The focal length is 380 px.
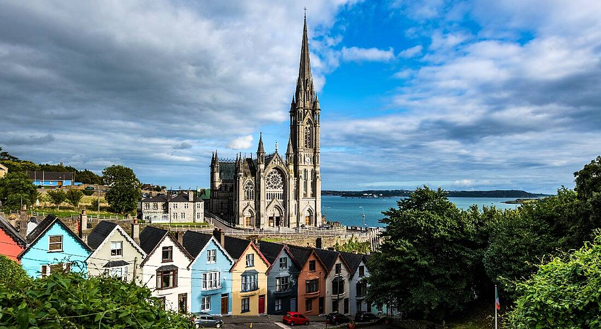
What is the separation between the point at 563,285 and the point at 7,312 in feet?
44.5

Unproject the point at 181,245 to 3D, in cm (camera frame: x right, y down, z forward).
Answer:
(-1031, 704, 3322)

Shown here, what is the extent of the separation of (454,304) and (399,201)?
830cm

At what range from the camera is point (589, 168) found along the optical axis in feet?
82.1

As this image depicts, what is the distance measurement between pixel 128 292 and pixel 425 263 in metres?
23.1

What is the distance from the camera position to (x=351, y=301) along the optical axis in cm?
4141

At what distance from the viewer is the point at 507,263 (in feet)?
76.9

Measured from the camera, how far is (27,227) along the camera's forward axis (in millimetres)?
32156

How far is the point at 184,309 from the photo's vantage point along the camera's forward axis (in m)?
6.78

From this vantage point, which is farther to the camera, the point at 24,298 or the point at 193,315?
the point at 193,315

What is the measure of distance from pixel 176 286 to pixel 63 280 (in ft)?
99.0

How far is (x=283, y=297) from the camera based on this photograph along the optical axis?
37.4 meters

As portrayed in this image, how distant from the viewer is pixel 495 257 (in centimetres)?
2411

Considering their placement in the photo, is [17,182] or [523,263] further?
[17,182]

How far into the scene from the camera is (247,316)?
114 feet

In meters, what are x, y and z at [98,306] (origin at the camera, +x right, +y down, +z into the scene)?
(-2.31, 1.62, 4.36)

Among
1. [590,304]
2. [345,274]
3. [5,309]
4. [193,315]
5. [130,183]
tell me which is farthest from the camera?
[130,183]

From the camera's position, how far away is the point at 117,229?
30406 mm

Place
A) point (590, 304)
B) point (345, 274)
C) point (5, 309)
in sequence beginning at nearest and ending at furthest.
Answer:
point (5, 309), point (590, 304), point (345, 274)

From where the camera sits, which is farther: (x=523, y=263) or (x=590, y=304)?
(x=523, y=263)

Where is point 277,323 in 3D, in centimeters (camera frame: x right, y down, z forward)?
(-189, 1330, 3197)

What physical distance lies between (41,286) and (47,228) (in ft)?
91.4

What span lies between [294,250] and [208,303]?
37.1 ft
